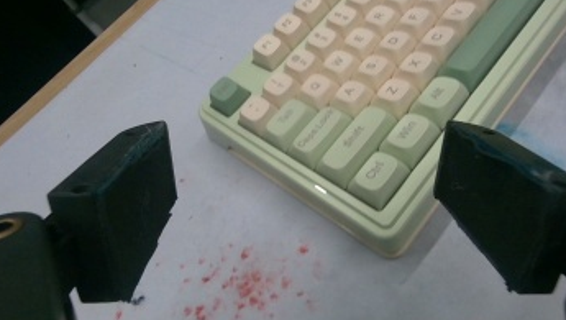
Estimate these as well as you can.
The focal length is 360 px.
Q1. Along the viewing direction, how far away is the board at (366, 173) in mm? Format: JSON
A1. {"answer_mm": 150}

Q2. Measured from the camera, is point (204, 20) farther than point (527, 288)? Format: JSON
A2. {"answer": true}

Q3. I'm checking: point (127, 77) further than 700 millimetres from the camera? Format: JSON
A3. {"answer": false}

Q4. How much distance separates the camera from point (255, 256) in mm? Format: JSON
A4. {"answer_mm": 182}

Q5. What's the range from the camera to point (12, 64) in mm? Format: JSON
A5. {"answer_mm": 1431}

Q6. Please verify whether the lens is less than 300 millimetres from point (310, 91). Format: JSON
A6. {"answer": true}

